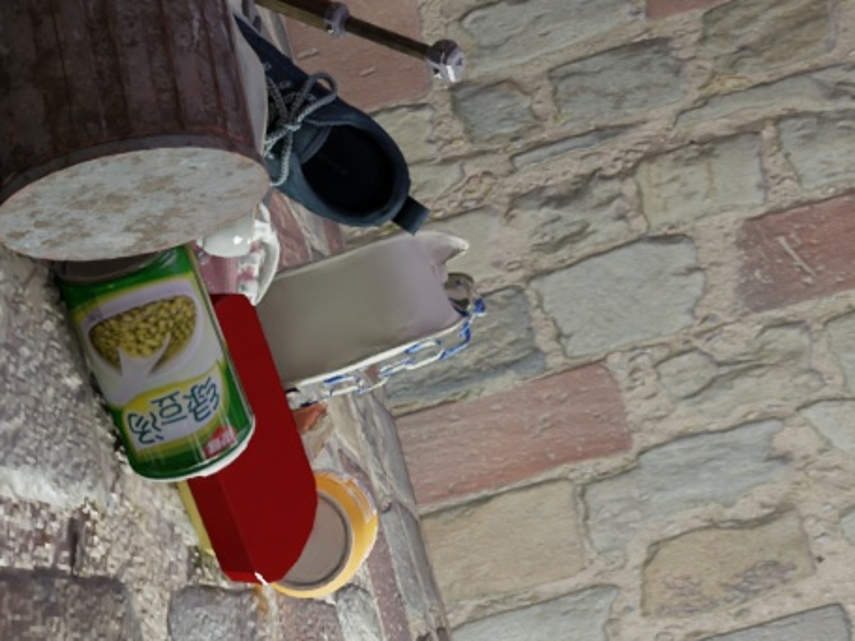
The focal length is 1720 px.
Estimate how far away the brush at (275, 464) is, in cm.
97.7
